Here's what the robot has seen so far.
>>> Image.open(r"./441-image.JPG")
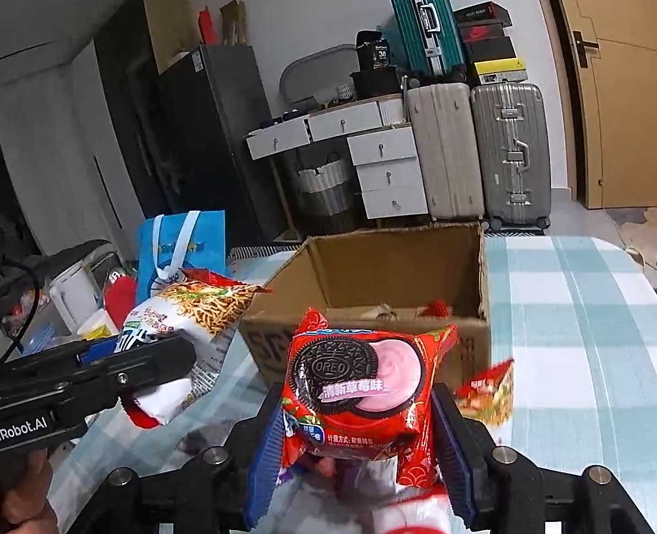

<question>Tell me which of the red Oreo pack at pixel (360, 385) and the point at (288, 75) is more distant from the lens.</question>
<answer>point at (288, 75)</answer>
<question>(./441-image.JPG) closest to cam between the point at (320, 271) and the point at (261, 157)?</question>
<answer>point at (320, 271)</answer>
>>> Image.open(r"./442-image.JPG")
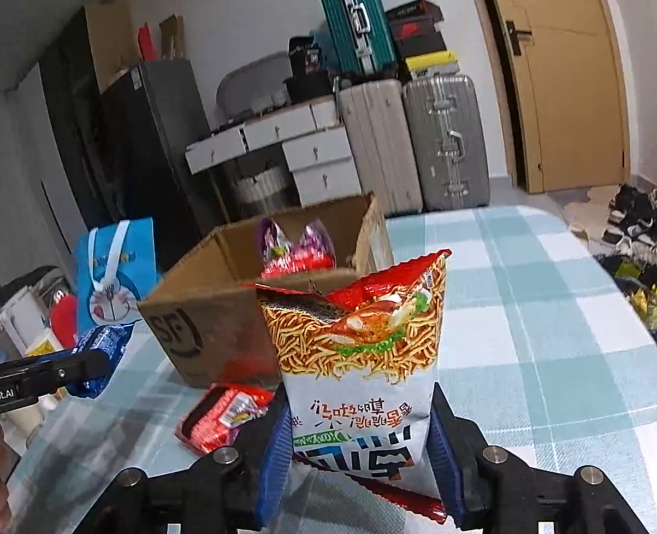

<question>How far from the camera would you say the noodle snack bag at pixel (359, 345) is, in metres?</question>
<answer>0.09</answer>
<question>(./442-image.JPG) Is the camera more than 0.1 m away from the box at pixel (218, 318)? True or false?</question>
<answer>true</answer>
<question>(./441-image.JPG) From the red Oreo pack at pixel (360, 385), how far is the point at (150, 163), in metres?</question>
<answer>2.76</answer>
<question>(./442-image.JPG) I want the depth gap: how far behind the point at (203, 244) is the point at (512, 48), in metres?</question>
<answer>1.06</answer>
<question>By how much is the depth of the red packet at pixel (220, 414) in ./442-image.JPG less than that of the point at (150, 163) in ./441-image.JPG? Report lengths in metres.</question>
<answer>2.08</answer>
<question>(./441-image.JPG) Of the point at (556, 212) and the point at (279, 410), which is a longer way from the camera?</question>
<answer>point at (556, 212)</answer>
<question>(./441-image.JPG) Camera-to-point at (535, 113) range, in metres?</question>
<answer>1.24</answer>
